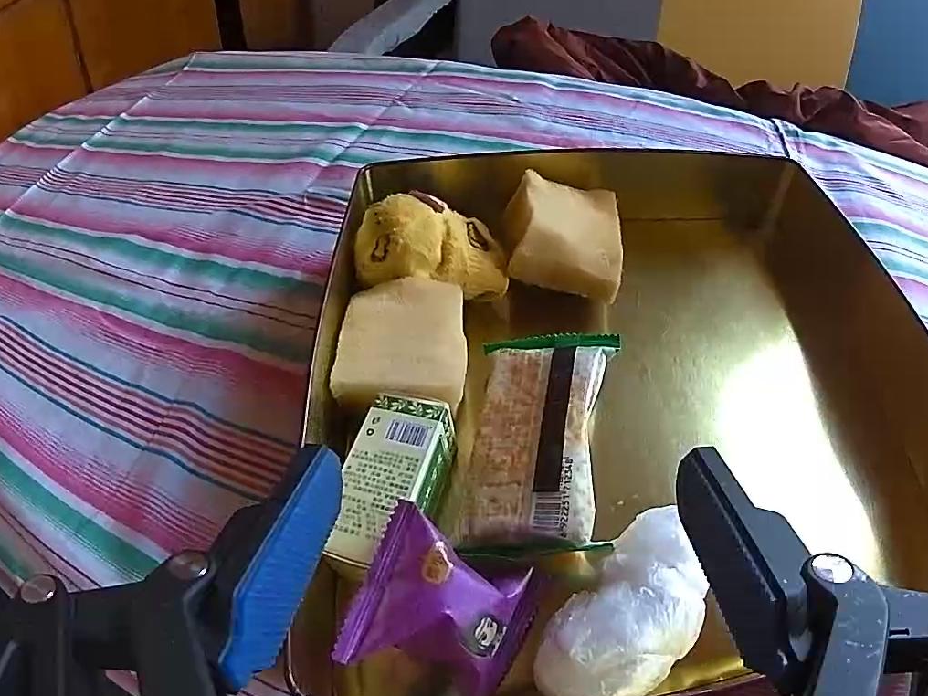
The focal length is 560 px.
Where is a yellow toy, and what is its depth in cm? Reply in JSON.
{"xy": [406, 233], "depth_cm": 26.5}
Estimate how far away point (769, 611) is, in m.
0.066
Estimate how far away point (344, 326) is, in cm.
24.0
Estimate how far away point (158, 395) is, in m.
0.248
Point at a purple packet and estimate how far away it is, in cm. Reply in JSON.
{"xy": [421, 604], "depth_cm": 14.7}
